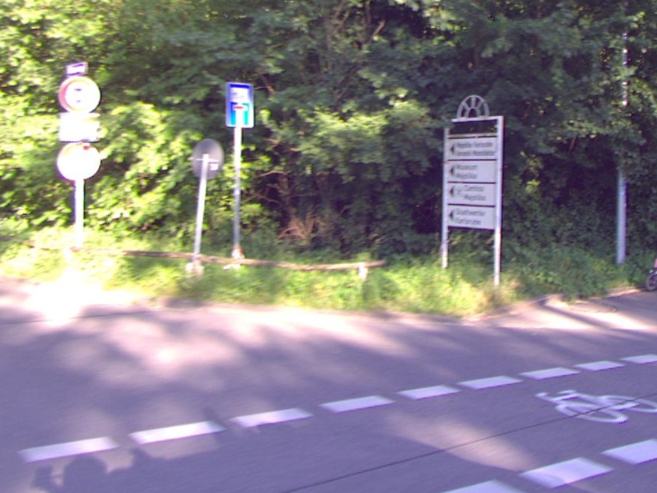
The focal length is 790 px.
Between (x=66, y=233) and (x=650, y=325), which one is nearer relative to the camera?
(x=650, y=325)

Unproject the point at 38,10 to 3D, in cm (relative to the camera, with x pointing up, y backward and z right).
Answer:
(450, -1590, -572)

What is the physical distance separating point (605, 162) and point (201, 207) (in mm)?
7694

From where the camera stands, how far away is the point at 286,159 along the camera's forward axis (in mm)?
14641

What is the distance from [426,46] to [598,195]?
13.6ft

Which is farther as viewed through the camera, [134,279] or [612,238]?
[612,238]

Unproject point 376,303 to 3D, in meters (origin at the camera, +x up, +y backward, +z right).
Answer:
(-0.72, -10.56, 0.65)

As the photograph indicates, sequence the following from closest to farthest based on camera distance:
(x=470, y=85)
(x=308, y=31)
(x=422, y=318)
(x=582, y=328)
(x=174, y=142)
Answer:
(x=582, y=328) < (x=422, y=318) < (x=470, y=85) < (x=174, y=142) < (x=308, y=31)

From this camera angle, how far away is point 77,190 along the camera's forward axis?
52.1 feet

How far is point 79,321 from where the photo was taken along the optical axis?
960 centimetres

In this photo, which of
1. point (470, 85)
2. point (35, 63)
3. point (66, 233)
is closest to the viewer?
point (470, 85)

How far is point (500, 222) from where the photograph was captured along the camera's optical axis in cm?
1350

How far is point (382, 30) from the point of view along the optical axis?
14289 mm

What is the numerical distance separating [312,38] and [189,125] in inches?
98.3

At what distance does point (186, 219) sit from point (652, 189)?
8316 millimetres

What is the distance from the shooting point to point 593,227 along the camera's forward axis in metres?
13.9

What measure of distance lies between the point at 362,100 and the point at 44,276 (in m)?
5.81

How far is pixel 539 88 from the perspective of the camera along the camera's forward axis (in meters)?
11.0

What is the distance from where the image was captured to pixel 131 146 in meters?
15.9

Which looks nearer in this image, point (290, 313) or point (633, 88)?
point (290, 313)

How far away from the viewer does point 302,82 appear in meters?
13.4

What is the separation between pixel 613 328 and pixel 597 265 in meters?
3.49

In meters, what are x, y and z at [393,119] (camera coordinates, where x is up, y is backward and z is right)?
(1.85, -11.88, 0.99)
